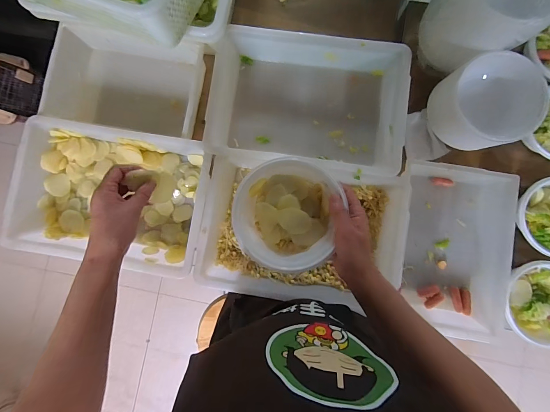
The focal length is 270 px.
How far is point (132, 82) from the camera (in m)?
0.580
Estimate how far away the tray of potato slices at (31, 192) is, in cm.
58.8
